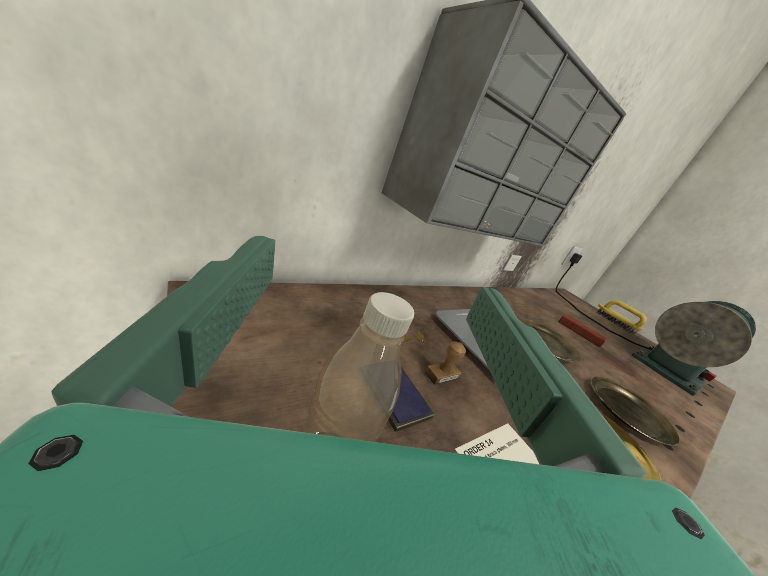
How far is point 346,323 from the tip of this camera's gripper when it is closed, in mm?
403

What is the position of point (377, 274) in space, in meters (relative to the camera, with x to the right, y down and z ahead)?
(-0.016, -0.034, 0.708)

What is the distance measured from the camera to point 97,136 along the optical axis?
348 mm

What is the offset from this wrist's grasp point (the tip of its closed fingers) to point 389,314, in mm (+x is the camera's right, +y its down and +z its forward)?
(6, 19, 30)

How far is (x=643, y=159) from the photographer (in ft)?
3.427

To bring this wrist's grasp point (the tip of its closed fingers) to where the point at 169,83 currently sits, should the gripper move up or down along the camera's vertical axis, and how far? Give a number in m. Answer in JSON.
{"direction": "up", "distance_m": 0.251}

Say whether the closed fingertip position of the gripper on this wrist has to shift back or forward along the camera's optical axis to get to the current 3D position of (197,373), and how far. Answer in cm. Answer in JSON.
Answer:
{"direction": "back", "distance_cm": 6.5}

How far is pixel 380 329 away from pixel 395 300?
0.025 m

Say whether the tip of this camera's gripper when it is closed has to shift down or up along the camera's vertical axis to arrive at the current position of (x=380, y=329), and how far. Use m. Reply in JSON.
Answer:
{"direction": "down", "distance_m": 0.029}

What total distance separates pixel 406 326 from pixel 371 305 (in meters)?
0.027

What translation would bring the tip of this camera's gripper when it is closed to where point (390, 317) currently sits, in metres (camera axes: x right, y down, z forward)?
(0.007, 0.021, 0.028)

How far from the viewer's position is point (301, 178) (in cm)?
49.2

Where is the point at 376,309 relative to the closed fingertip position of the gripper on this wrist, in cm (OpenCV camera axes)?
(-0.2, 1.6, 3.0)

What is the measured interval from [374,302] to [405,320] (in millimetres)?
23

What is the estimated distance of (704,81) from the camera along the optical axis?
0.954 meters

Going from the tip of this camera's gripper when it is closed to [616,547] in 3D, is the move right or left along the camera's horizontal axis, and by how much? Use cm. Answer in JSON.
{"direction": "right", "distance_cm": 3.7}

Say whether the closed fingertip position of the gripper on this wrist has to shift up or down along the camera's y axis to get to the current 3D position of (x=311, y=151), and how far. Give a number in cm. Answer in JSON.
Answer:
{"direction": "up", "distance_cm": 22.6}

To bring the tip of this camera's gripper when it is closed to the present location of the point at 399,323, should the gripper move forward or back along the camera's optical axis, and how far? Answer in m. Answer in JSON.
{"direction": "forward", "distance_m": 0.031}

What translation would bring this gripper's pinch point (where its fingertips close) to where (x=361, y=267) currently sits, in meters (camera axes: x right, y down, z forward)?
(-0.050, -0.046, 0.524)

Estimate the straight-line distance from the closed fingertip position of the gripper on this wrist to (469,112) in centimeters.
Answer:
38.1
